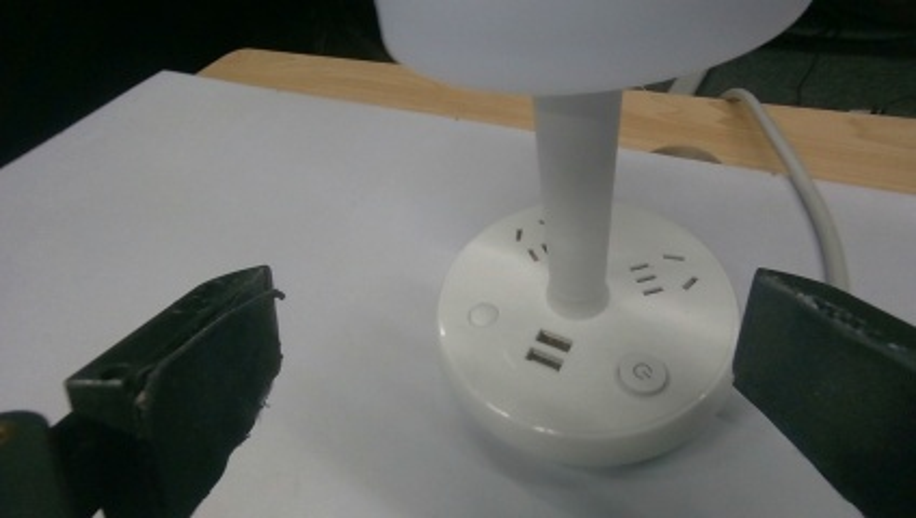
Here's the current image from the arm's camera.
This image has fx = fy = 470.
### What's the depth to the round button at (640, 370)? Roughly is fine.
About 16 centimetres.

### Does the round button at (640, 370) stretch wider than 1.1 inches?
no

